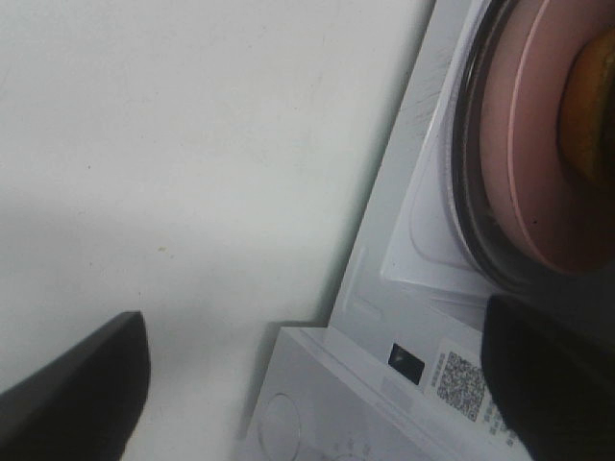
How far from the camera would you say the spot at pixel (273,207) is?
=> Estimated at 281 mm.
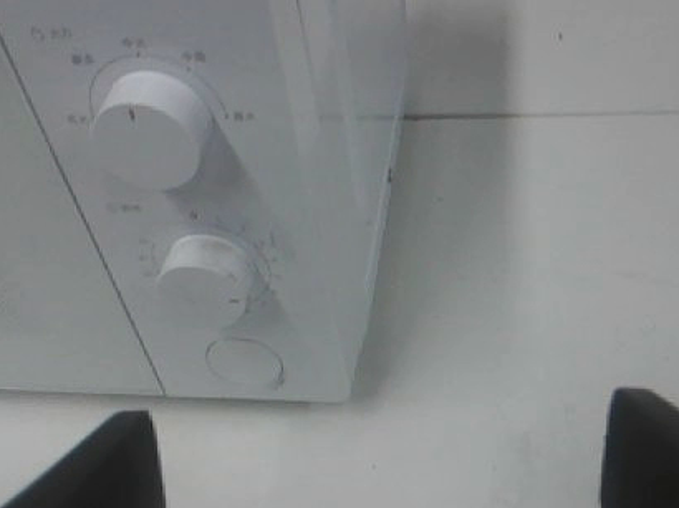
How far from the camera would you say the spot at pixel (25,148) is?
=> Estimated at 309 mm.
